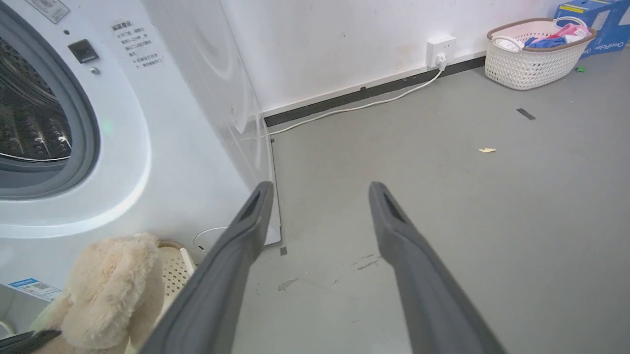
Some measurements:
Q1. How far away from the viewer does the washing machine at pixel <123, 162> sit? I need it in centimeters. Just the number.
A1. 37.9

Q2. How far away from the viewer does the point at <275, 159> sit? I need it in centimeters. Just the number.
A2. 85.2

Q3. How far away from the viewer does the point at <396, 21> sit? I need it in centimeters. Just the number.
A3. 77.5

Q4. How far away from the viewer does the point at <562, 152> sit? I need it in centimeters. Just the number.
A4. 62.2

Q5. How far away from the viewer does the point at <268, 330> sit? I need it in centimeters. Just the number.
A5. 49.4

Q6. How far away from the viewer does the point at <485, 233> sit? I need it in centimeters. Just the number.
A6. 53.0

